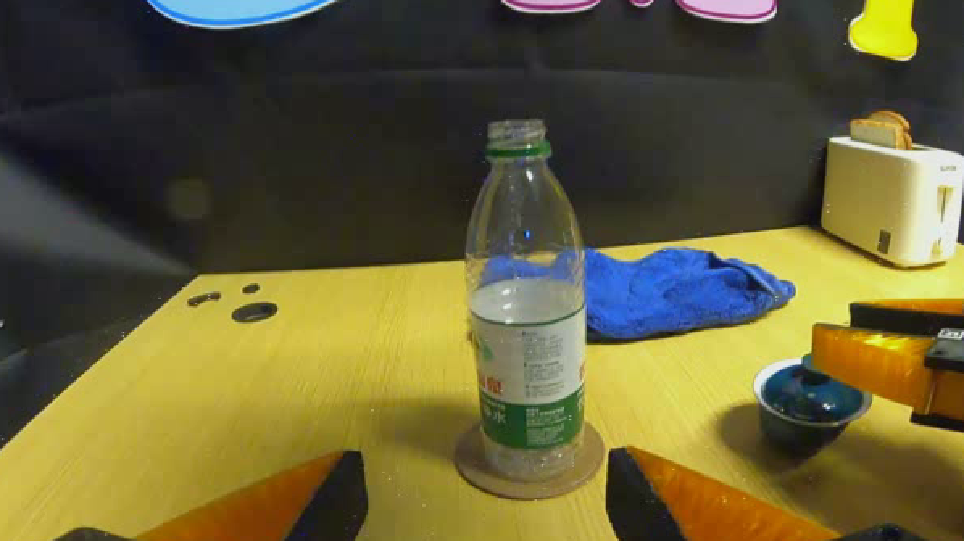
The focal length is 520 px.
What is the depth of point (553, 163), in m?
0.61
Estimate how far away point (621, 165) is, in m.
0.62
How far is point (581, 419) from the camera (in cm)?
26.6
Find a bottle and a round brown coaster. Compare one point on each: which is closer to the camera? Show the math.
Bottle: pixel (526, 260), depth ≈ 22.8 cm
Round brown coaster: pixel (468, 458), depth ≈ 29.1 cm
Compare the depths: 22.8 < 29.1
Answer: bottle
